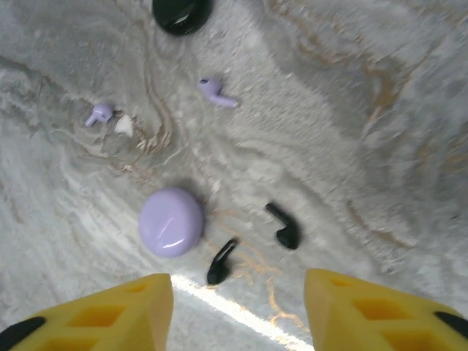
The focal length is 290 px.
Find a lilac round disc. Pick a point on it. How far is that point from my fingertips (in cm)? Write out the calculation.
Where the fingertips would meet: pixel (238, 283), depth ≈ 9.3 cm
Lilac round disc: pixel (171, 216), depth ≈ 19.3 cm
Forward = object depth - fingertip depth = 19.3 - 9.3 = 10.0 cm
Right of the fingertips ≈ -4.4 cm
Down from the fingertips ≈ -0.8 cm
Straight-line distance = sqrt(forward^2 + right^2 + down^2) = sqrt(10.0^2 + (-4.4)^2 + (-0.8)^2) = 11.0 cm
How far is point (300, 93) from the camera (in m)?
0.183
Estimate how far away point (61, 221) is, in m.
0.269
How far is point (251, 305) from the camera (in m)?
0.185
